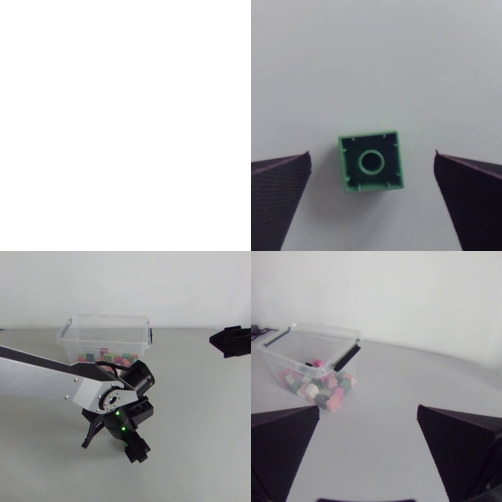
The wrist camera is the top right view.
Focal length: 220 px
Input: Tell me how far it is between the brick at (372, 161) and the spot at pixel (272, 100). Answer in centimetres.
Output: about 7.7 centimetres
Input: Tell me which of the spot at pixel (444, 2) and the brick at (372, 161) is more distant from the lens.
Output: the spot at pixel (444, 2)
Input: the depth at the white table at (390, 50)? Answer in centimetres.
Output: about 13.6 centimetres
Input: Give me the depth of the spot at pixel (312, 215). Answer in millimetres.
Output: about 134 millimetres
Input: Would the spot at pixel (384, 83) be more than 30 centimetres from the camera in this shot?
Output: no
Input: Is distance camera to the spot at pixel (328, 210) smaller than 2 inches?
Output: no
